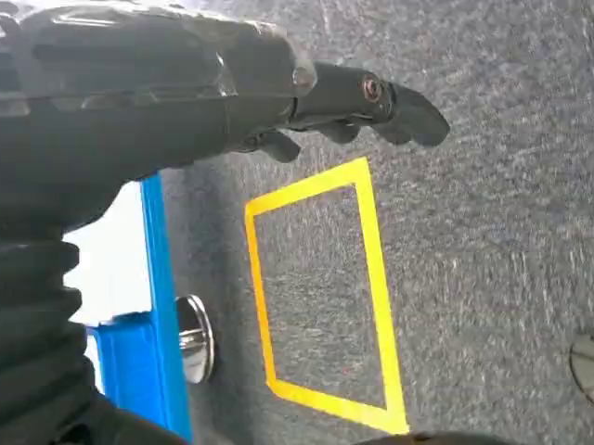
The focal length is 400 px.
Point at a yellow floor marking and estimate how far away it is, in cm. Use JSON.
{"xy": [386, 419], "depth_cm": 71.8}
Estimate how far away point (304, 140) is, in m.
0.88
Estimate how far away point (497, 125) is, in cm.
57.3
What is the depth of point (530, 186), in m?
0.54
